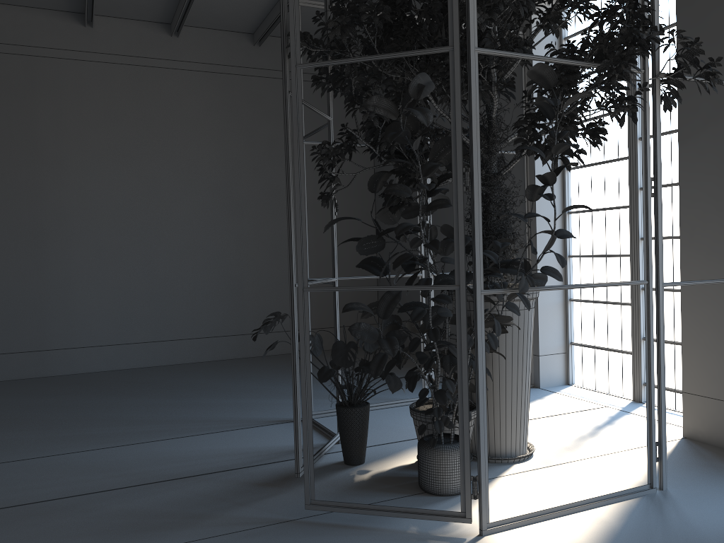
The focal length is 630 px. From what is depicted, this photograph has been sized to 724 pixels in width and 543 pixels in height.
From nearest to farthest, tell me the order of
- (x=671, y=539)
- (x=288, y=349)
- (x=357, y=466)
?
1. (x=671, y=539)
2. (x=357, y=466)
3. (x=288, y=349)

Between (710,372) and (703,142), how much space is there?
4.97 feet

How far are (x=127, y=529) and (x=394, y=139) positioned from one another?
230cm

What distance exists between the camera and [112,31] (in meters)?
7.67

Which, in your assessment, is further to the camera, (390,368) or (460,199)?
(390,368)

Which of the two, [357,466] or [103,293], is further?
[103,293]

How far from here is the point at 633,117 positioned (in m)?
3.16

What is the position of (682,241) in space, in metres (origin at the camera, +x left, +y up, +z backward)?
(-2.19, 0.21, -4.29)

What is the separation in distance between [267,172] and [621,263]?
189 inches

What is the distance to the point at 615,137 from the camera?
5.51m

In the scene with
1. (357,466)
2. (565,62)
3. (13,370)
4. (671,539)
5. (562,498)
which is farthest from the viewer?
(13,370)

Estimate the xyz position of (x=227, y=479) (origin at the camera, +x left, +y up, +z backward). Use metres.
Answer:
(0.81, -1.25, -3.77)

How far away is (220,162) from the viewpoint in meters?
8.22

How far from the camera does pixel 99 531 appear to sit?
10.2 feet

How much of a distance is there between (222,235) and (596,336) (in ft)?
15.8

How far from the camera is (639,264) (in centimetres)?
529

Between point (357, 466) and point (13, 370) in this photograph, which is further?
point (13, 370)

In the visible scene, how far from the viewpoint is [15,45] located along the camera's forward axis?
7.24 m

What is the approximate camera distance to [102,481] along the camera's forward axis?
3793mm

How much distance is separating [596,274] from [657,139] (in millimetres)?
2600

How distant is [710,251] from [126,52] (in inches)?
269

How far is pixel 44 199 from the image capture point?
7.38m

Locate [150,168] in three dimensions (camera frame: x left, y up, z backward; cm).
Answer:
(266, 129, -786)
